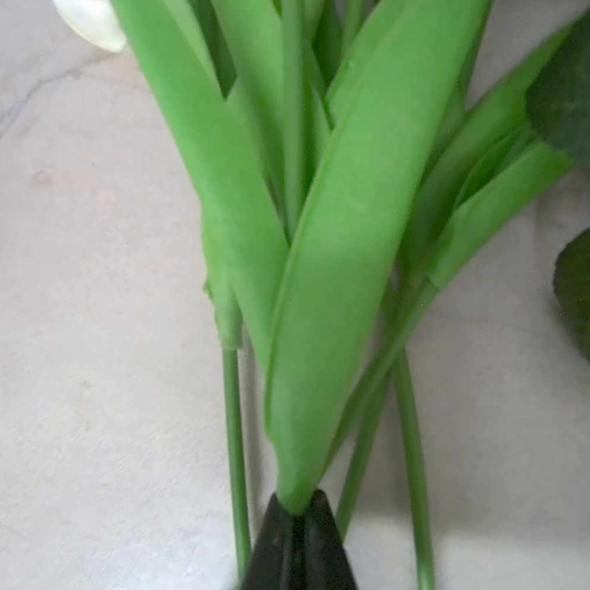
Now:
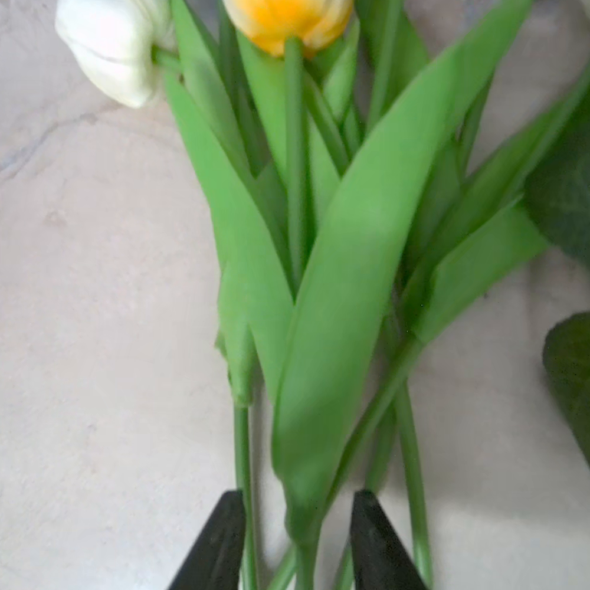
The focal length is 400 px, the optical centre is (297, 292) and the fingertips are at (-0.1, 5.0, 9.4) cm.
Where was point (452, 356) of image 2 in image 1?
[453, 292]
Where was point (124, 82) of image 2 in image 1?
[102, 21]
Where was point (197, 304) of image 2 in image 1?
[187, 254]
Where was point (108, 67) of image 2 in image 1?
[84, 4]
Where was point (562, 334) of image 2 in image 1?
[572, 254]
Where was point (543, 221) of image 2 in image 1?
[545, 128]
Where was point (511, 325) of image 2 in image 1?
[517, 258]
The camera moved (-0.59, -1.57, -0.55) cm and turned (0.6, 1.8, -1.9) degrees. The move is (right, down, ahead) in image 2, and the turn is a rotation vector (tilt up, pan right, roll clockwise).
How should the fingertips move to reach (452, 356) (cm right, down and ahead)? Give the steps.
Same point in image 1: (453, 292)
Lens distortion: small, but non-square pixels can throw off triangulation
Depth by eye ≈ 12.4 cm
Right of the camera ≈ 4.8 cm
Down from the camera ≈ 1.8 cm
Offset = (right, down, depth) − fingertips = (4.8, 1.8, 12.4) − (-0.1, 5.0, 9.4) = (4.9, -3.2, 3.0) cm
Between the fingers? no
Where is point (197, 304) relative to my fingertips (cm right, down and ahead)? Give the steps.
Same point in image 1: (187, 254)
Lens distortion: small
With the camera's turn undone = (187, 254) rotated by (-0.6, -1.8, 1.9) degrees = (175, 254)
Shift in y = 254 − 304 = -50 px
Pixels from centre = 254 − 292 = -38 px
Depth = (focal length × move down − pixels from centre × move ahead) / shift = (400 × (-1.57) − (-38) × (-0.55)) / (-50) = (-628 − 20.9) / (-50) = -648.9 / (-50) = 13.0 cm
Right of the camera = (x − centre x) × depth / focal length = (197 − 297) × 13.0 / 400 = -3.2 cm
Down from the camera = (y − centre y) × depth / focal length = (304 − 292) × 13.0 / 400 = 0.4 cm
Offset = (right, down, depth) − fingertips = (-3.2, 0.4, 13.0) − (-0.1, 5.0, 9.4) = (-3.1, -4.6, 3.6) cm
Between the fingers? no
